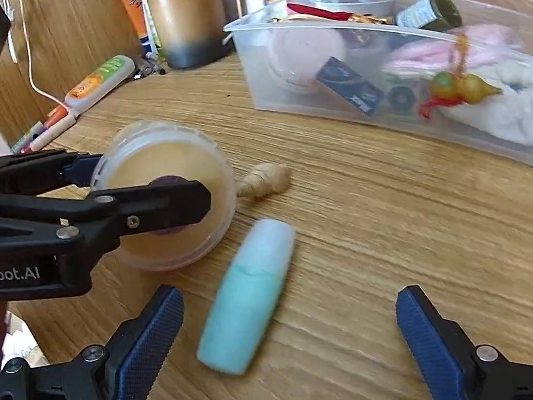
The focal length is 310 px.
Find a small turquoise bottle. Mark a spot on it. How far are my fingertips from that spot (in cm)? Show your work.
Where the fingertips would meet: at (291, 295), depth ≈ 12.9 cm
Small turquoise bottle: at (250, 287), depth ≈ 12.3 cm
Ahead = object depth − fingertip depth = 12.3 − 12.9 = -0.6 cm
Right of the fingertips ≈ -1.7 cm
Down from the fingertips ≈ -0.5 cm
Distance = √(ahead² + right² + down²) = √((-0.6)² + (-1.7)² + (-0.5)²) = 1.9 cm
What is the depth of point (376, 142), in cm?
19.6
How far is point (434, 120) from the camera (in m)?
0.177
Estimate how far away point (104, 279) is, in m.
0.152
